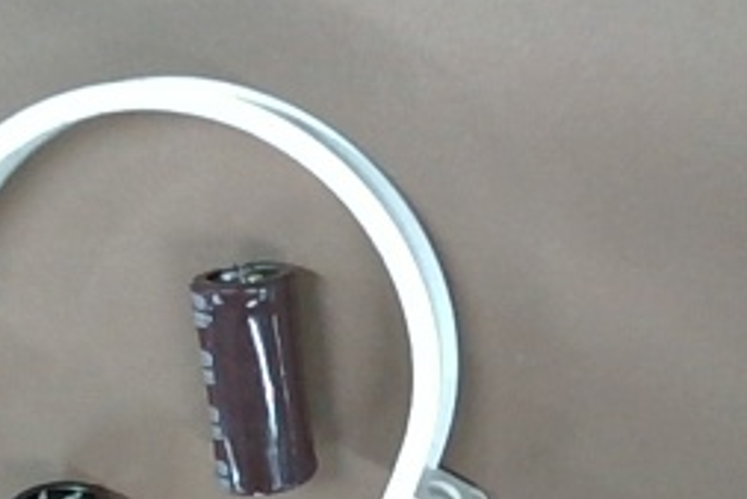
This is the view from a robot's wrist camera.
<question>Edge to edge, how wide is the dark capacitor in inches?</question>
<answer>~1.1 inches</answer>
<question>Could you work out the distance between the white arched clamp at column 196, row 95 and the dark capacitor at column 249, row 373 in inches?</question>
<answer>~3.0 inches</answer>
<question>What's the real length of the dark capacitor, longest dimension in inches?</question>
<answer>~2.5 inches</answer>
